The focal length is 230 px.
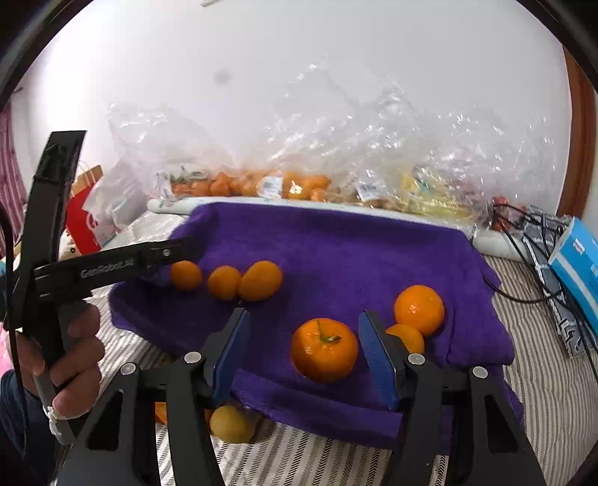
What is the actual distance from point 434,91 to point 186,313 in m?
0.479

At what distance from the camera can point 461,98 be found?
259mm

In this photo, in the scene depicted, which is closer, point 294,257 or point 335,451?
point 335,451

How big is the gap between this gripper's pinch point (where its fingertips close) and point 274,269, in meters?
0.081

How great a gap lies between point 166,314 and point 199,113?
17.46 inches

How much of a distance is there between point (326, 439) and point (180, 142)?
0.446m

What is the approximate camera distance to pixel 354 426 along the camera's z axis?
0.313 ft

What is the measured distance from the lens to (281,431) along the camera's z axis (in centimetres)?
11.7

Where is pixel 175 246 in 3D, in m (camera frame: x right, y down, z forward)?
(-0.097, -0.006, 0.155)

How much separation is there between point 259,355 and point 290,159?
0.314 meters

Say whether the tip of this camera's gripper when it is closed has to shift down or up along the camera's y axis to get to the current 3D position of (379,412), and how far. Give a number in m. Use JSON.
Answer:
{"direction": "down", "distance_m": 0.044}

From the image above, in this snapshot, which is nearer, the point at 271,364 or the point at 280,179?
the point at 271,364

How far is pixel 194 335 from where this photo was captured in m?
0.176

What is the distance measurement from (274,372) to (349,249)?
154 mm

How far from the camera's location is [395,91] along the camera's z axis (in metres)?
0.293

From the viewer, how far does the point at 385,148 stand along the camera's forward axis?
0.298m

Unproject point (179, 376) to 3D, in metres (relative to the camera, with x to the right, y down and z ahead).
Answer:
(-0.041, 0.041, 0.061)

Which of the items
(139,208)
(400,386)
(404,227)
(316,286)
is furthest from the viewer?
(139,208)

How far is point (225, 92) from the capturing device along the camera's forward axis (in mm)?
370

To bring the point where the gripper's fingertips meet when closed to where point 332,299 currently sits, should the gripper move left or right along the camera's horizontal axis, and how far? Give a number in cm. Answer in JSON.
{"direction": "right", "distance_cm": 2.5}

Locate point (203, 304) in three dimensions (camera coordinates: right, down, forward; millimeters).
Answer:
(-96, 48, 204)

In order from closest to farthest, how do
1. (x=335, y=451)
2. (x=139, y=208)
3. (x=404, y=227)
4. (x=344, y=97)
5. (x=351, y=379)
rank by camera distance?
1. (x=335, y=451)
2. (x=351, y=379)
3. (x=404, y=227)
4. (x=344, y=97)
5. (x=139, y=208)

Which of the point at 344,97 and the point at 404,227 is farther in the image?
the point at 344,97

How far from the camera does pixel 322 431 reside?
107 millimetres

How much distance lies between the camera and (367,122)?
307 millimetres

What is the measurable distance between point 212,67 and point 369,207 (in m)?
0.440

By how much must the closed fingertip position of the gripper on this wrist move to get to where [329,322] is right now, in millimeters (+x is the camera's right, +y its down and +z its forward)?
(15, 5, 9)
